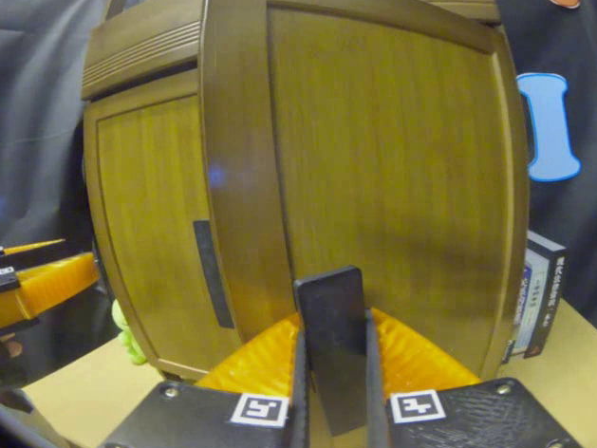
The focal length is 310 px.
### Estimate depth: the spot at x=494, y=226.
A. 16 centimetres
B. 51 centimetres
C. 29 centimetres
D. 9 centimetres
A

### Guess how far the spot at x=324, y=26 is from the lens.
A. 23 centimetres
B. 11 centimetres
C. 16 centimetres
B

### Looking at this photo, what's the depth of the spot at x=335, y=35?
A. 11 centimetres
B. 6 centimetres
A

